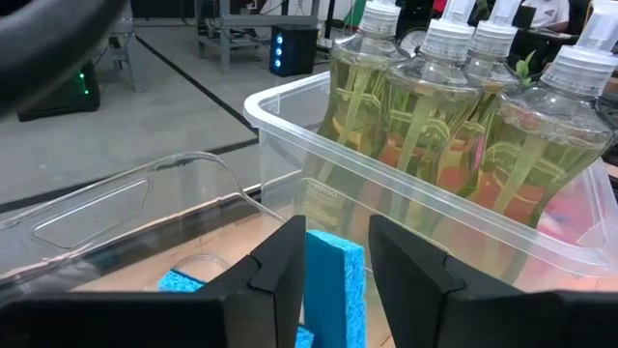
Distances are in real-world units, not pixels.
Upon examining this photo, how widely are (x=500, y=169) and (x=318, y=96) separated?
0.581ft

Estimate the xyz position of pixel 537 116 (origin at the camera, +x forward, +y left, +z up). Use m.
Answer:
(0.156, -0.114, 0.031)

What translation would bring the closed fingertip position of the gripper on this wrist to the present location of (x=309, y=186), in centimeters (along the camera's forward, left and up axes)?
(13.9, 1.1, 1.2)

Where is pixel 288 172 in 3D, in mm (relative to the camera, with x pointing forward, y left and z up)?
(254, 18, 4)

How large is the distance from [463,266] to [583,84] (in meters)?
0.145

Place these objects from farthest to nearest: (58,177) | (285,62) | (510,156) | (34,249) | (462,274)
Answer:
1. (285,62)
2. (58,177)
3. (34,249)
4. (510,156)
5. (462,274)

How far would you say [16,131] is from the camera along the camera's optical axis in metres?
1.977

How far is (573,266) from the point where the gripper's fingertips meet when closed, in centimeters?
11.9

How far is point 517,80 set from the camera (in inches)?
7.33

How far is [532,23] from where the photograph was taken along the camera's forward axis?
282.0 cm

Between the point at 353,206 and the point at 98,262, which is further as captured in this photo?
the point at 98,262

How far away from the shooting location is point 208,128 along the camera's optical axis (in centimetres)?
230.9

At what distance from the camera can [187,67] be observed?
3276mm

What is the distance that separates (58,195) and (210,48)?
277.3 cm

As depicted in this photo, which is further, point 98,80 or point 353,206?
point 98,80

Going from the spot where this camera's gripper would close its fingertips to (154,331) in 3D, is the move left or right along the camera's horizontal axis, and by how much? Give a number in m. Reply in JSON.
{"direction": "left", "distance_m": 0.028}

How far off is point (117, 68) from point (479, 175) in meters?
3.534

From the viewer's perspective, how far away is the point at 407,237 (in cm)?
8.5

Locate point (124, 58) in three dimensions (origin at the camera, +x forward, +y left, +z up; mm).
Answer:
(2747, 1658, 1050)

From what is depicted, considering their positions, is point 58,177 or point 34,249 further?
point 58,177

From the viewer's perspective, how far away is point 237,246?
302mm

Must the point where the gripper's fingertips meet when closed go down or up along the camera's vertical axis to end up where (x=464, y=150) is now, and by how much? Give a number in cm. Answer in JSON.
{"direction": "up", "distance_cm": 3.6}

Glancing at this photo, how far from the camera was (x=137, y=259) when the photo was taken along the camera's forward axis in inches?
10.74

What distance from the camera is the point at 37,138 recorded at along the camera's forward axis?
1.946 metres

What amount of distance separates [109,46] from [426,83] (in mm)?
3385

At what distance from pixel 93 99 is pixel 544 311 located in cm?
282.3

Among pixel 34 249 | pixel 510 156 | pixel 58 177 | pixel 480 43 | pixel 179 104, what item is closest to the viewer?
pixel 510 156
